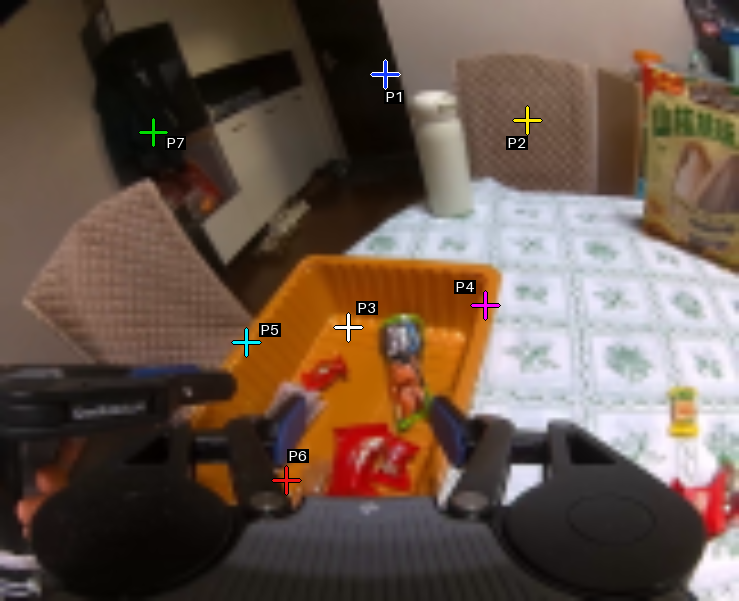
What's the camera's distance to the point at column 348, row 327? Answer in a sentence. In this image, the depth of the point at column 348, row 327 is roughly 0.379 m.
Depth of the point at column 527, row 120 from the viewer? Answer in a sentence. The depth of the point at column 527, row 120 is 0.840 m.
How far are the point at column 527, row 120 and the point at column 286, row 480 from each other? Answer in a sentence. The point at column 286, row 480 lies at a distance from the point at column 527, row 120 of about 1.084 m.
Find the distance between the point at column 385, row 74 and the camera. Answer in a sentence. The depth of the point at column 385, row 74 is 2.262 m.
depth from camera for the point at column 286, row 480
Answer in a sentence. From the lens, the point at column 286, row 480 is about 0.267 m away.
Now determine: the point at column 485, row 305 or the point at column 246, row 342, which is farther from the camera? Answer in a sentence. As for the point at column 485, row 305 and the point at column 246, row 342, the farther away is the point at column 246, row 342.
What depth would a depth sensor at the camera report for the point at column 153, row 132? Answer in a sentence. The point at column 153, row 132 is at a depth of 1.483 m.
